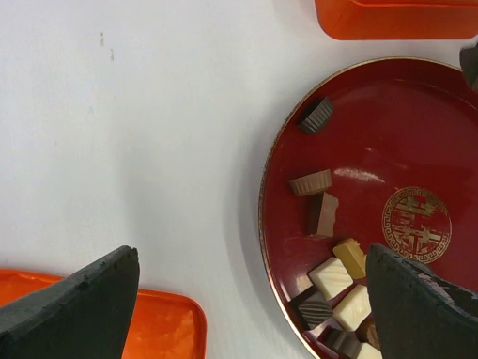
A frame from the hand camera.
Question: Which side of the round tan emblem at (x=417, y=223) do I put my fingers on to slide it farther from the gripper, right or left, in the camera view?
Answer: left

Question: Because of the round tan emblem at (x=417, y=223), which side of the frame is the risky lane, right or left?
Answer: right

